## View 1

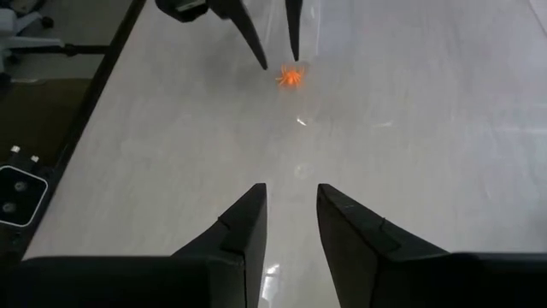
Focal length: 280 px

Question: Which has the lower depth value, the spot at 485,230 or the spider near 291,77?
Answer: the spot at 485,230

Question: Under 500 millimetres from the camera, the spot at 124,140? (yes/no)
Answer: yes

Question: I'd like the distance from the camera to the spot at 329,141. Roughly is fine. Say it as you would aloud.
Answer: two hundred fifty-four millimetres

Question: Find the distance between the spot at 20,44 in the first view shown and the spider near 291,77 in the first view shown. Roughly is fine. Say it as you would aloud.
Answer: two thousand thirty-five millimetres

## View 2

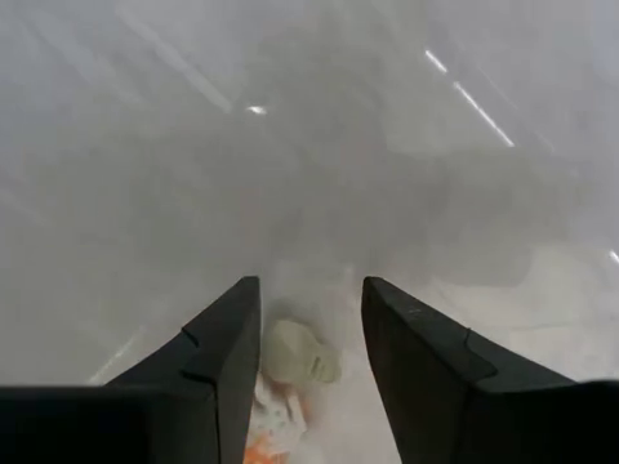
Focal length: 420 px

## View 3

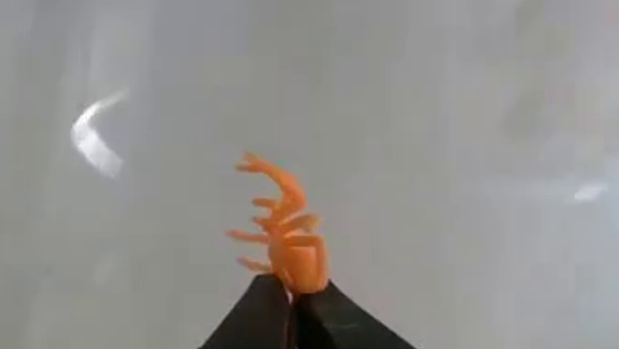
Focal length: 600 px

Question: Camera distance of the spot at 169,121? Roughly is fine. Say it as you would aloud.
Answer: two hundred thirty-eight millimetres

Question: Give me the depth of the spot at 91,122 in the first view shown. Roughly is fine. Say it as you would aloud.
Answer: two hundred ninety-seven millimetres

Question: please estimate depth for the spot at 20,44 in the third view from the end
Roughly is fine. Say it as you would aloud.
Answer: one thousand five hundred ninety-one millimetres

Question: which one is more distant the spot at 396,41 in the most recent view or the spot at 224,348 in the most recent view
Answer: the spot at 396,41 in the most recent view

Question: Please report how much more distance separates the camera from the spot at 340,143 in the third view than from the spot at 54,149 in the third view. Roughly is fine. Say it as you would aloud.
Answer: thirty-eight millimetres

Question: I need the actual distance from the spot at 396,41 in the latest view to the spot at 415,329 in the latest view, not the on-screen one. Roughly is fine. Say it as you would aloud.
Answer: one hundred forty-two millimetres

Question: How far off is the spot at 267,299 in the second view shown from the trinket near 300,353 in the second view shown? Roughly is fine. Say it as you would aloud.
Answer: eighteen millimetres

